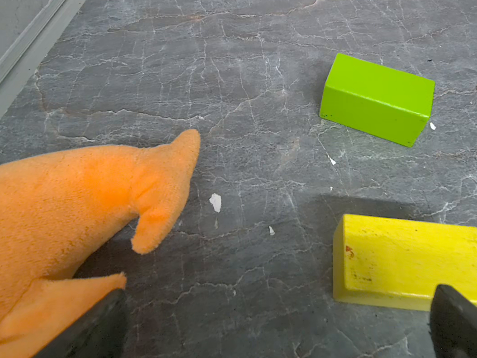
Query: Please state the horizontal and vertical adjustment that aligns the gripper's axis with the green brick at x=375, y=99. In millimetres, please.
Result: right: 54 millimetres and up: 29 millimetres
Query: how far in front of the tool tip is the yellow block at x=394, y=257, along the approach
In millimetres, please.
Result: 28 millimetres
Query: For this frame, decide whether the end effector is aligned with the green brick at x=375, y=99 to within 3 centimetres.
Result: nope
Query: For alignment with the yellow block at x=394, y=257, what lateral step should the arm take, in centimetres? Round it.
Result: right: 5 centimetres
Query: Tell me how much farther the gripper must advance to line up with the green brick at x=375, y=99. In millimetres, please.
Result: 99 millimetres
